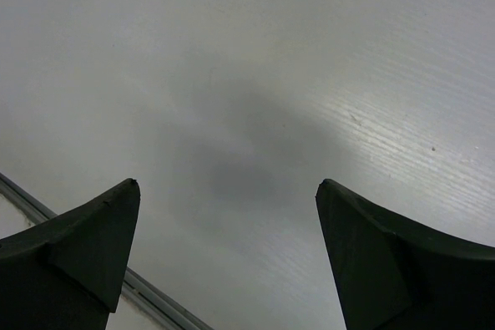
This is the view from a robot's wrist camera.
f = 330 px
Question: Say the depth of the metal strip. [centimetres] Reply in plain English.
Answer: About 32.3 cm.

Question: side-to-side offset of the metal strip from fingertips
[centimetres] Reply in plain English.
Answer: 8.0 cm left, roughly.

